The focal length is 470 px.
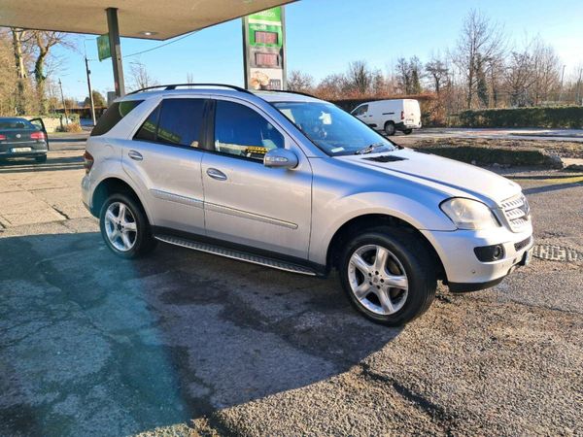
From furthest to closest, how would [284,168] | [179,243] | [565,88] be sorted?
[565,88] > [179,243] > [284,168]

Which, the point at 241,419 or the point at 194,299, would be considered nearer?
the point at 241,419

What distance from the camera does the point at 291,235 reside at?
3986 mm

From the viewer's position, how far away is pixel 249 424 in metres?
2.53

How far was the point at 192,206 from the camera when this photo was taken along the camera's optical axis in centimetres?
459

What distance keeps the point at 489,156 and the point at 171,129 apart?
977 cm

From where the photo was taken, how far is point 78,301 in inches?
165

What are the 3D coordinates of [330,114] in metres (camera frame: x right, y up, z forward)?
(0.40, 1.06, 4.83)

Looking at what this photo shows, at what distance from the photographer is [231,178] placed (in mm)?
4258

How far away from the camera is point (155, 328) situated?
12.0 ft

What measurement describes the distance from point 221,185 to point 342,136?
1.23 metres

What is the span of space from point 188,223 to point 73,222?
336 cm

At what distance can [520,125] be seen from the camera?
33.6 metres

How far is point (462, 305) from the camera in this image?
13.2 ft

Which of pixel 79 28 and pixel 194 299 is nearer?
pixel 194 299

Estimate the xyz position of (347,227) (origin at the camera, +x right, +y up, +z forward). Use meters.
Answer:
(0.45, -0.07, 3.84)

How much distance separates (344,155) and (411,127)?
26.0 meters

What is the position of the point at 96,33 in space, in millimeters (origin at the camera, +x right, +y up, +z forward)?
(-6425, 6105, 15641)

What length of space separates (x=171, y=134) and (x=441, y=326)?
316cm

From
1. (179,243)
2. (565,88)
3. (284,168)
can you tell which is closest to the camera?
(284,168)

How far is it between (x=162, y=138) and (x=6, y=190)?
7221 millimetres

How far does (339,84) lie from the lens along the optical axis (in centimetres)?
6291

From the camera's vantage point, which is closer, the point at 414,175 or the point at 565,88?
the point at 414,175
